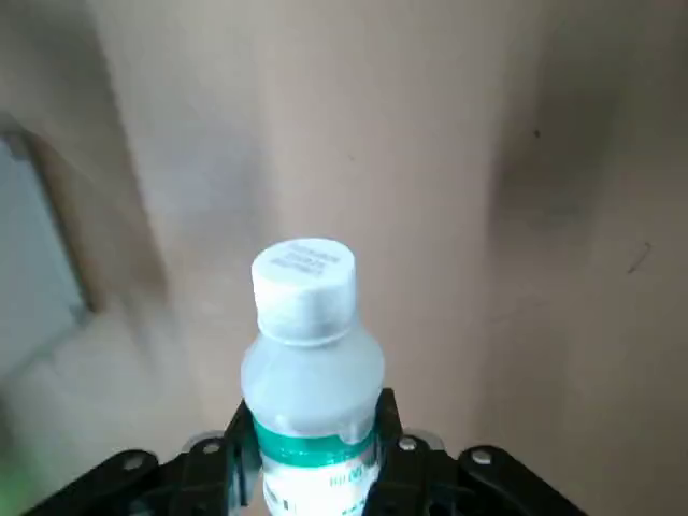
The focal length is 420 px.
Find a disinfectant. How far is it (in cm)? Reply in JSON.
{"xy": [314, 366], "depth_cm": 11.1}
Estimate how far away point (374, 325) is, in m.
0.289
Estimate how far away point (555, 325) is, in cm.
26.3
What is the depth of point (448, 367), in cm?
29.2
